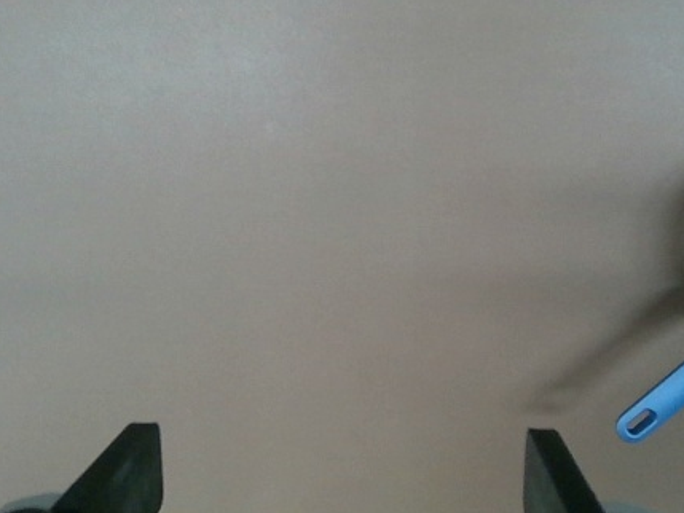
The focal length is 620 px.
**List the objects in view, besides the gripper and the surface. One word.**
Handle

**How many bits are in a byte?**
Eight bits

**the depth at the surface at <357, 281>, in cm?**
61.6 centimetres

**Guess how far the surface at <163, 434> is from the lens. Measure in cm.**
67.0 centimetres

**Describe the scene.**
A plain, greyish-beige surface fills most of the view, with a soft shadow on the right. The end of a blue handle with a hole in it pokes in at the lower right. Two dark gripper fingers show at the bottom edge.

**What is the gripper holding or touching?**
The gripper doesn't appear to be holding or touching anything.

